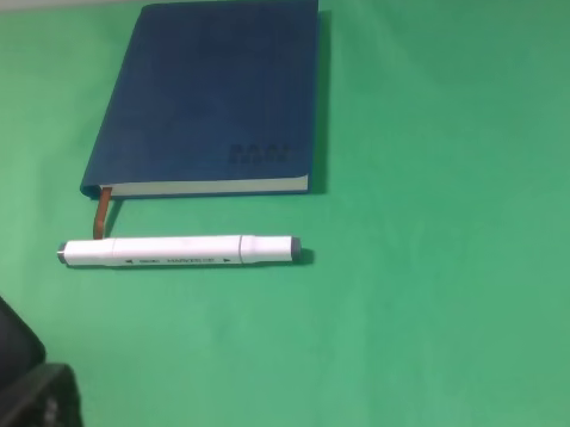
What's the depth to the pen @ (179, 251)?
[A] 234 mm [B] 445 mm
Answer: [B] 445 mm
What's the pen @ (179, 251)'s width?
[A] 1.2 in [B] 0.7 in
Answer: [B] 0.7 in
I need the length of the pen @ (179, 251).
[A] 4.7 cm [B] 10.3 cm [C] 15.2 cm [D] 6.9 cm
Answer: [C] 15.2 cm
